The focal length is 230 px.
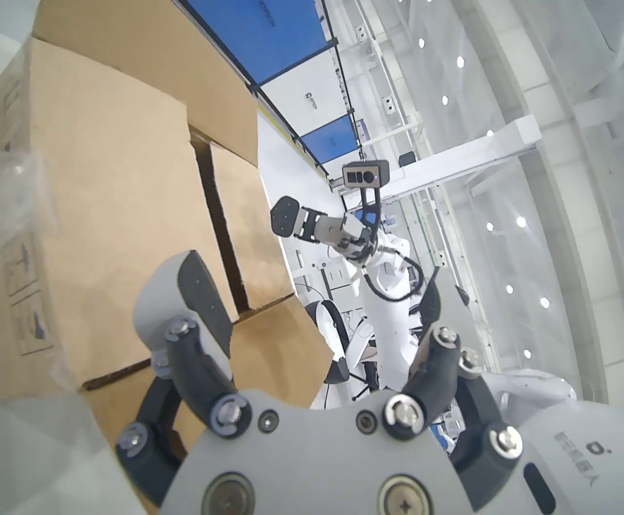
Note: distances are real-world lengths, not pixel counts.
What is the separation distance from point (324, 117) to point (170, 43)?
3874 millimetres

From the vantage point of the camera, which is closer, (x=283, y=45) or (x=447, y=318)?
(x=447, y=318)

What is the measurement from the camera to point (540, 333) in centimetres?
481.2

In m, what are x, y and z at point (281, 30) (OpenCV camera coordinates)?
(-0.364, -2.151, 2.089)

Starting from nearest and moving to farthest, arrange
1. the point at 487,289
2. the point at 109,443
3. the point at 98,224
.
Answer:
the point at 109,443, the point at 98,224, the point at 487,289

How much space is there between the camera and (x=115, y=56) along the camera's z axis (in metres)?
0.172

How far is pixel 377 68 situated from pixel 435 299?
6.761 m

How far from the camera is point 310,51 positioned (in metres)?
2.397

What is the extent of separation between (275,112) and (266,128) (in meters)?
0.494

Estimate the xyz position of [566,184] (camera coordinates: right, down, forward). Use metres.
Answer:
(4.020, -1.184, 3.460)

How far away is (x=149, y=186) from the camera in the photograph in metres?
0.180

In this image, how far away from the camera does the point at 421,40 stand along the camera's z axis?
5139mm

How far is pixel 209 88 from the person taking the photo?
0.291 metres

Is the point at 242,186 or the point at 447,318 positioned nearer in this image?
the point at 447,318

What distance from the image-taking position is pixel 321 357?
1.087ft

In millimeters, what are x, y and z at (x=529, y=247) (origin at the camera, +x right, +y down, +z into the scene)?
(4323, -213, 4595)

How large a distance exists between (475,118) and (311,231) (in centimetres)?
622.1

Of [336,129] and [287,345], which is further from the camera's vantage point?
[336,129]

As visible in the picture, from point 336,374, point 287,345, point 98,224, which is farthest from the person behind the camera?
point 336,374

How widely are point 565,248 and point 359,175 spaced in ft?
18.020

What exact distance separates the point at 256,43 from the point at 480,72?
4.485 m

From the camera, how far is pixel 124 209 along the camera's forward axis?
15.7 centimetres

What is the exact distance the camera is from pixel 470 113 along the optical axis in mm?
4791
